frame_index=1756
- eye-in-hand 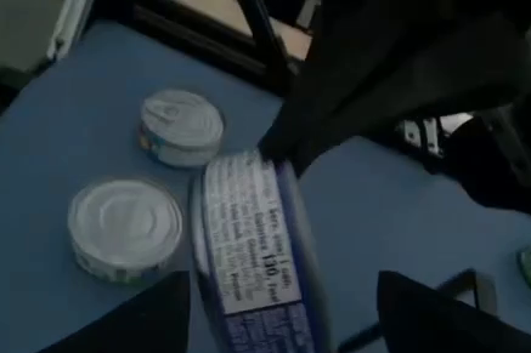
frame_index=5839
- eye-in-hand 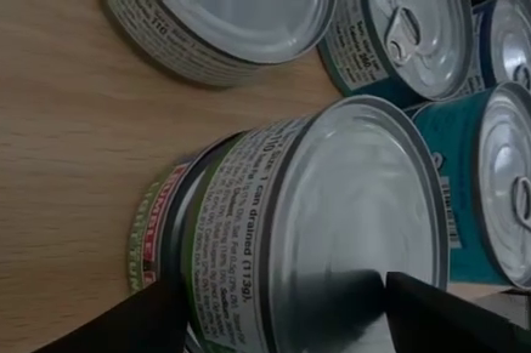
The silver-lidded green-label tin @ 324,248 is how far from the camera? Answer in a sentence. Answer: The distance between the lens and the silver-lidded green-label tin @ 324,248 is 0.094 m.
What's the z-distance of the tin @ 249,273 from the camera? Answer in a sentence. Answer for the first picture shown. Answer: Along the camera's viewing axis, the tin @ 249,273 is 0.109 m out.
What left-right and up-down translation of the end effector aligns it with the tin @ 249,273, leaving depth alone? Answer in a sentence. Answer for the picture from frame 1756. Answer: Pointing the fingers straight at the tin @ 249,273 calls for a shift of 0.010 m to the left and 0.004 m up.
